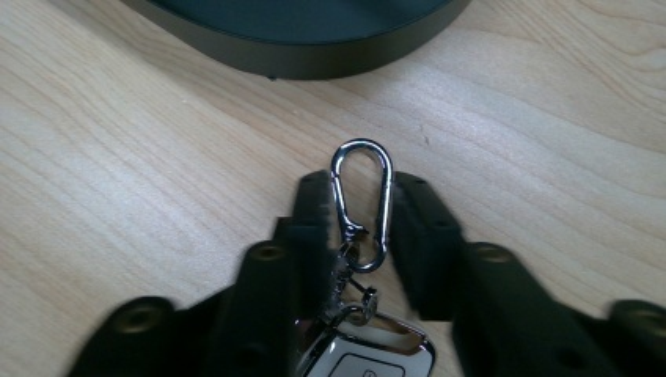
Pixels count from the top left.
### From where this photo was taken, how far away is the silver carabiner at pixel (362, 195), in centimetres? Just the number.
11.2

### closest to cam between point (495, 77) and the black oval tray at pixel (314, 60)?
black oval tray at pixel (314, 60)

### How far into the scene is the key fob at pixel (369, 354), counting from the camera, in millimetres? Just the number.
92

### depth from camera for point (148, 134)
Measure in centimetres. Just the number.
12.2

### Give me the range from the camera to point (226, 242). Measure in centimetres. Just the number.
12.2

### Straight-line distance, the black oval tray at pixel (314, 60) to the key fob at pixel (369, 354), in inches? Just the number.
3.4

